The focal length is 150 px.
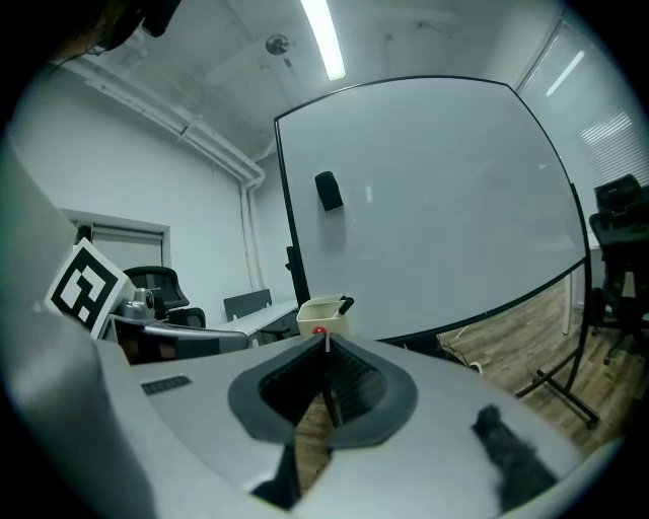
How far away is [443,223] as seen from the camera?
1.077ft

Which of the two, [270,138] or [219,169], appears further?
[270,138]

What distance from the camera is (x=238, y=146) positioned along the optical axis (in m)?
1.992

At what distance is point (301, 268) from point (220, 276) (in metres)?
1.674

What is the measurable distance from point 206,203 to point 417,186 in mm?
2189

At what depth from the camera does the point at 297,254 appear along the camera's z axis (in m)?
0.441

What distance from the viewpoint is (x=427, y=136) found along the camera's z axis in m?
0.333

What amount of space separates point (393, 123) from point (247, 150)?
9.265ft

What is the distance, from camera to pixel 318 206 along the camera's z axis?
1.401 feet

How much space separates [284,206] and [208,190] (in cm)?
111.3

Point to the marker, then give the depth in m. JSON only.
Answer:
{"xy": [345, 304], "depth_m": 0.295}

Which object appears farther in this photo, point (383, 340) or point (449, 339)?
point (449, 339)

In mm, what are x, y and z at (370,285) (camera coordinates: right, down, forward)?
(113, 67, 382)

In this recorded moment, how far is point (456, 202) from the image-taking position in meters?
0.316

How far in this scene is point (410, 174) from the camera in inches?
13.88

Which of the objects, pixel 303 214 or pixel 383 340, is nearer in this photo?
pixel 383 340

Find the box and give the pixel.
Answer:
[320,316]

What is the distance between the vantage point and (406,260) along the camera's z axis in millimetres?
356

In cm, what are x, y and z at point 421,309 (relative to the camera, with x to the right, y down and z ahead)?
(23.9, 12.7, 34.1)
